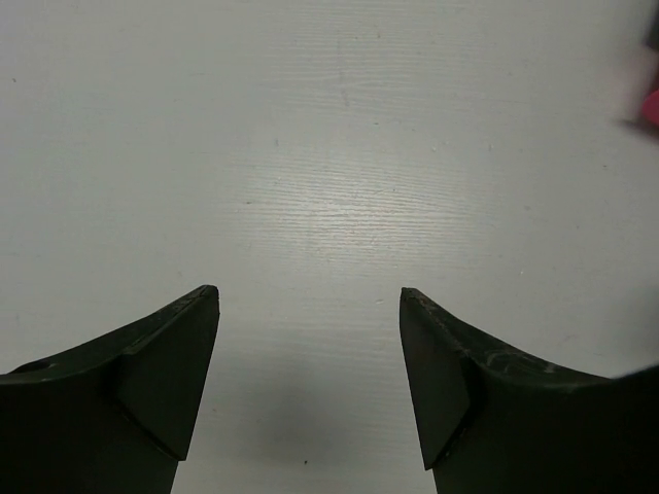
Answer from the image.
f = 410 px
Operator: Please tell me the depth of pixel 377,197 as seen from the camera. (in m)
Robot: 0.310 m.
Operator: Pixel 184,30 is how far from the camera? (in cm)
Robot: 32.3 cm.
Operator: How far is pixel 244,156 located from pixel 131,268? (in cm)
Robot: 12.1 cm.
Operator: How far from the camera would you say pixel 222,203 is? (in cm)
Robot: 30.9 cm.
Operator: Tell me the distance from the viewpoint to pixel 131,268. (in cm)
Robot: 30.5 cm.
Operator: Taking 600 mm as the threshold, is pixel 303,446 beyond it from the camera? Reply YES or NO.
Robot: NO.
